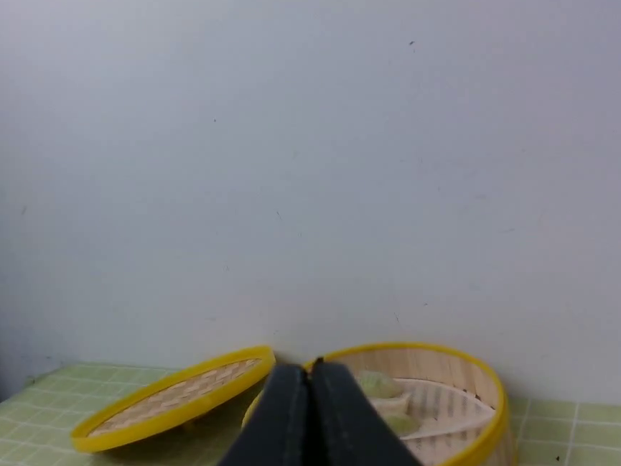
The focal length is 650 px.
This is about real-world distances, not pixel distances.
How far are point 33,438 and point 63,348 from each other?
265 mm

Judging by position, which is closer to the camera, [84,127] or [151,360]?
[84,127]

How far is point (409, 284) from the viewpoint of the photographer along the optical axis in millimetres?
751

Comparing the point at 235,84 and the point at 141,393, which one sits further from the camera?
the point at 141,393

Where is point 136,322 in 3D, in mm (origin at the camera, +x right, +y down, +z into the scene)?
(-271, 140, 1006)

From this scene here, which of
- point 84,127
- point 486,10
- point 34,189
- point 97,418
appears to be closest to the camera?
point 486,10

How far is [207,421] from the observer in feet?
2.68

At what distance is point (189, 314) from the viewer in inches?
37.16

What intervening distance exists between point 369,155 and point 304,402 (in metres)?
0.64

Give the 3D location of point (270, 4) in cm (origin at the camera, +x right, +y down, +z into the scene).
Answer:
(-4.4, -25.1, 71.9)

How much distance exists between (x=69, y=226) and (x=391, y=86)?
22.58 inches

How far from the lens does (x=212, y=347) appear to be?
945 mm

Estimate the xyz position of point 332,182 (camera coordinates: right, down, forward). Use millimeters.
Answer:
(26, -58, 754)

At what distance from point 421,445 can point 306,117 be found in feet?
1.22

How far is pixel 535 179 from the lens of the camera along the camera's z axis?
0.65m

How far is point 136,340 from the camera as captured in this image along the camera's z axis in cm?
102.0

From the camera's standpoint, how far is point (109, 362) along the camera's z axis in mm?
1072

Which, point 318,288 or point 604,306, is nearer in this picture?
point 604,306

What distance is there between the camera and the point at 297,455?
0.278 ft

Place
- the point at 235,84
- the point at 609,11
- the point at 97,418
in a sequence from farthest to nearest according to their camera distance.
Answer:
the point at 97,418 → the point at 235,84 → the point at 609,11

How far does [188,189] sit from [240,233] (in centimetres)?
9.3

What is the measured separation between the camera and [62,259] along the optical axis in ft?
3.40

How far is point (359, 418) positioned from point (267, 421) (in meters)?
0.01
